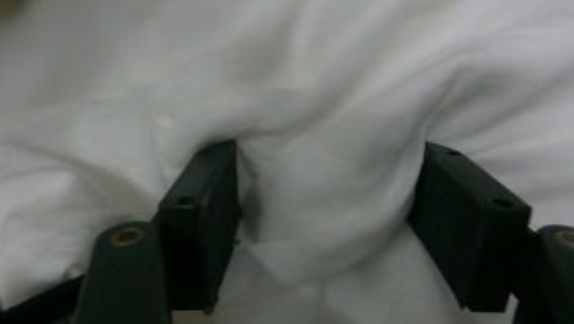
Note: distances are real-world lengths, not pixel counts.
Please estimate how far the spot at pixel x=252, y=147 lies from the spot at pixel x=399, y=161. 4 cm
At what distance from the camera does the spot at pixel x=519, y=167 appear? 10 cm
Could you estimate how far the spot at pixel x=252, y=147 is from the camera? 11 cm
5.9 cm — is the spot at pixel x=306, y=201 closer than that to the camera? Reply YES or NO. NO
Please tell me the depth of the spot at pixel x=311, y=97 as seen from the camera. 11 cm
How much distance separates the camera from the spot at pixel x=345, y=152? 10 cm
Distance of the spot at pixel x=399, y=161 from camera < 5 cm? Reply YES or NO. NO
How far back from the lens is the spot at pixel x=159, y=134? 11 cm
